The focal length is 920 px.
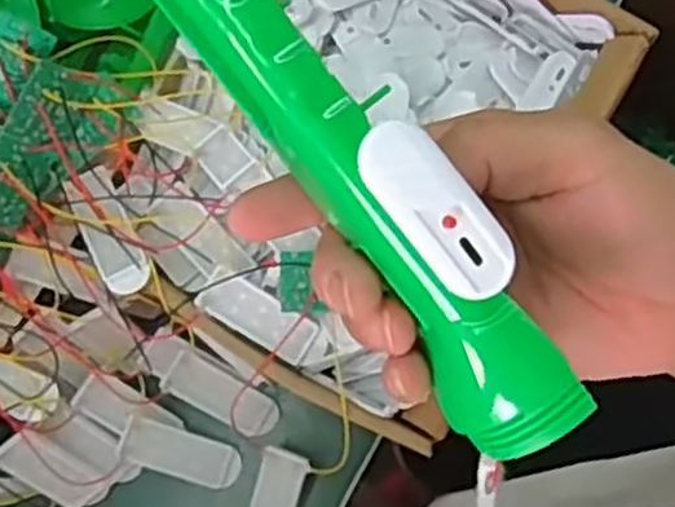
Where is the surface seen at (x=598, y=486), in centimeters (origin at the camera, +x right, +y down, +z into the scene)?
(12.7, 11.2, 45.4)

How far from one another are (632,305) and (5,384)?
0.893ft

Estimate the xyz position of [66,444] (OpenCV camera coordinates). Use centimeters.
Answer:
(-12.0, 8.4, 43.0)

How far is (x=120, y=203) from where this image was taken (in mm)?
399

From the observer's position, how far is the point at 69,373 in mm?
427

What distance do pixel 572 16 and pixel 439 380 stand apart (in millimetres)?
246

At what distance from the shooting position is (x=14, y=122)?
379 millimetres

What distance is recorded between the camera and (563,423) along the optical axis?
0.739ft

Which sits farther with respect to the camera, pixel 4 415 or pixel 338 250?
pixel 4 415

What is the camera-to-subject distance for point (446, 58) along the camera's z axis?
429 millimetres

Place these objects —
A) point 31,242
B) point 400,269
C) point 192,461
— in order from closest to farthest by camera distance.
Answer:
point 400,269, point 31,242, point 192,461

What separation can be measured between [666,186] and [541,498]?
26.5cm

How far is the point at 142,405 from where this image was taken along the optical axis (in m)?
0.437

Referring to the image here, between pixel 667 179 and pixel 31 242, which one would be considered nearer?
pixel 667 179

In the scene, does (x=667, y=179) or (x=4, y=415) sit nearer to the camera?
(x=667, y=179)

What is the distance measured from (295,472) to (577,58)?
0.756 ft

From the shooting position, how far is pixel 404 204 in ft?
0.711

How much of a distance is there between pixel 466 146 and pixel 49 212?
0.730 feet

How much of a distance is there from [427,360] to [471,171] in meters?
0.050

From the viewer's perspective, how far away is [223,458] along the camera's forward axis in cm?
44.7

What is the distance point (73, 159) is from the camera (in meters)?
0.393

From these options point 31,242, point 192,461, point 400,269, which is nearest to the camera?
point 400,269

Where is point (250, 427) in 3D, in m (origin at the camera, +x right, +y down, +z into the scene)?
(-0.040, 0.080, 0.447)
